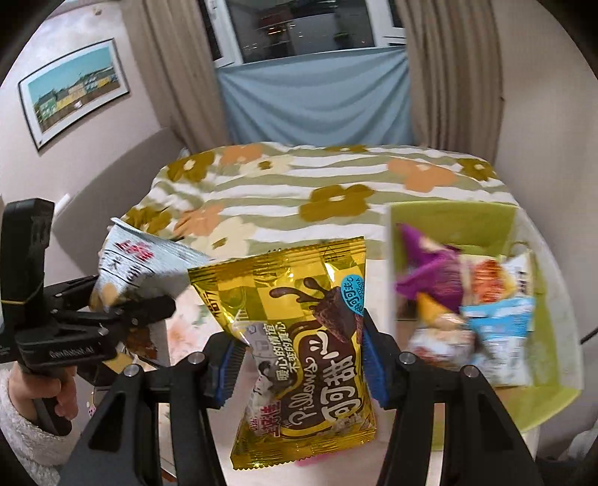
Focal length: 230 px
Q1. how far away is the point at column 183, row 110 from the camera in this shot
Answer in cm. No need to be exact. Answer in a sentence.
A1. The distance from the camera to the point at column 183, row 110 is 118 cm.

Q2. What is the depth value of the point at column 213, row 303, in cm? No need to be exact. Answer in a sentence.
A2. The point at column 213, row 303 sits 9 cm from the camera.

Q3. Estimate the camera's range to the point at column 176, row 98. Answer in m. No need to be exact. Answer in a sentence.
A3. The camera is separated from the point at column 176, row 98 by 1.11 m.

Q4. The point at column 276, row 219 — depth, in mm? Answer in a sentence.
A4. The range from the camera to the point at column 276, row 219 is 840 mm.

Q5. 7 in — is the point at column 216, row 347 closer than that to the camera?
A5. Yes.

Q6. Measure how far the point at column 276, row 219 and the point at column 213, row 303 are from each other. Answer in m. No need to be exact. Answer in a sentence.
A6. As the crow flies, the point at column 276, row 219 to the point at column 213, row 303 is 0.77 m.

